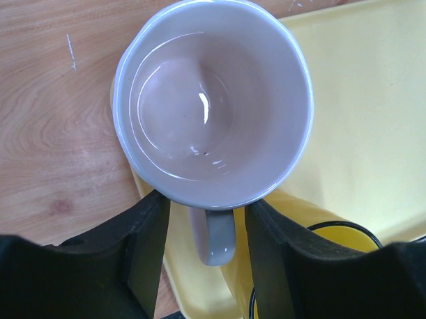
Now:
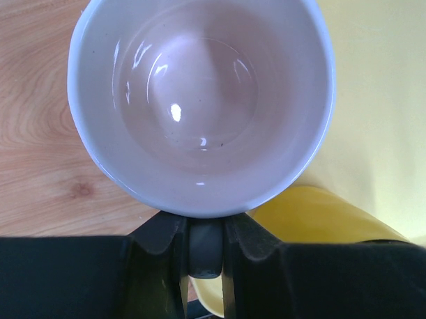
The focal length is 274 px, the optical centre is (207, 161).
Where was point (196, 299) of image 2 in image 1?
[177, 311]
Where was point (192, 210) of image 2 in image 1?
moved
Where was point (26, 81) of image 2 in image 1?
[6, 98]
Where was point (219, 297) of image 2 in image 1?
[198, 306]
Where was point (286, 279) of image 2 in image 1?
on the gripper
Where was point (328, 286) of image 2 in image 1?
on the gripper
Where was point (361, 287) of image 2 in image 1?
on the gripper
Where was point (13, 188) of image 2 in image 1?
out of view
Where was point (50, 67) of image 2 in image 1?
[33, 85]
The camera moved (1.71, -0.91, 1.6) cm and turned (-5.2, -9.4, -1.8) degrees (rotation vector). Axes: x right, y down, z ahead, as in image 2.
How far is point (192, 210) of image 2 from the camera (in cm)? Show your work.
In image 1: it moved, so can't triangulate
Depth: about 9.8 cm
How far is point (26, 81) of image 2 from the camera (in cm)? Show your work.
In image 1: (6, 98)
Lens distortion: small
Without the rotation = (6, 98) rotated by (5.2, 9.4, 1.8) degrees = (67, 73)
Shift in x = 67 - 26 = 41 px
Pixels from centre = 67 - 207 = -140 px
Depth = (focal length * move right - pixels from centre * move ahead) / shift = (274 * 1.71 - (-140) * 1.6) / 41 = (468.54 - (-224)) / 41 = 692.54 / 41 = 16.9 cm
